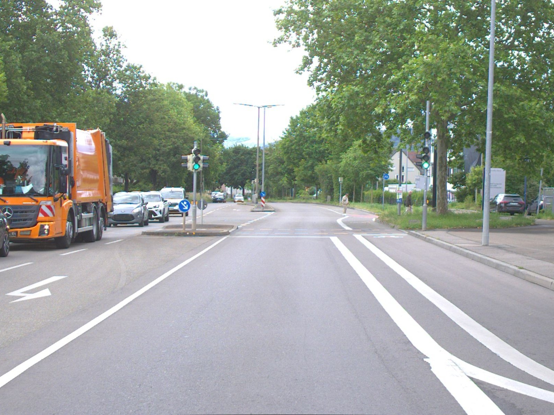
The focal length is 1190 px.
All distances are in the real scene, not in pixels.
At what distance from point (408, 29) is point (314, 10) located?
4.10m

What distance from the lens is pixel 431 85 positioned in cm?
4527

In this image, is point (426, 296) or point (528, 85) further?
point (528, 85)

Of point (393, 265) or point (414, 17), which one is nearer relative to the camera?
point (393, 265)

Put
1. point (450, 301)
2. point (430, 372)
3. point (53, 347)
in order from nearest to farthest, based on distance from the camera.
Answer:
point (430, 372) → point (53, 347) → point (450, 301)

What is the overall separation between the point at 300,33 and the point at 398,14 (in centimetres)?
432

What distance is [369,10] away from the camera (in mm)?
51594

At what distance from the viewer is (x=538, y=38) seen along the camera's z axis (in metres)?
51.3

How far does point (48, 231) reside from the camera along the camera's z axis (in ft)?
96.7

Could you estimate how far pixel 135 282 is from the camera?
19.1 meters

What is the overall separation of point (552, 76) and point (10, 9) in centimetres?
3115

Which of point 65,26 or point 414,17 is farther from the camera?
point 65,26

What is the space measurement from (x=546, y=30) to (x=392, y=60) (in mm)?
6950

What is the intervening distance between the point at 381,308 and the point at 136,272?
687cm

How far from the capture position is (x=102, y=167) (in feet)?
115

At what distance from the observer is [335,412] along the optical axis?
7990 mm

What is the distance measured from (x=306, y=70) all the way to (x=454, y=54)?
806 cm

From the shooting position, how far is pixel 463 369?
9858mm

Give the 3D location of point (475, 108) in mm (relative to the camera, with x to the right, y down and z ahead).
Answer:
(9109, -4517, 54580)

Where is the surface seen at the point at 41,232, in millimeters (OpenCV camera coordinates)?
(-5853, 631, 29428)

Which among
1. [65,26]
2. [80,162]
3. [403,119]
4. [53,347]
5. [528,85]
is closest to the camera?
[53,347]

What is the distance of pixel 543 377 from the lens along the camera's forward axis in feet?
31.5

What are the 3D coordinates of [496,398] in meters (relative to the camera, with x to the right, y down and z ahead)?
(1.57, 1.36, 8.51)
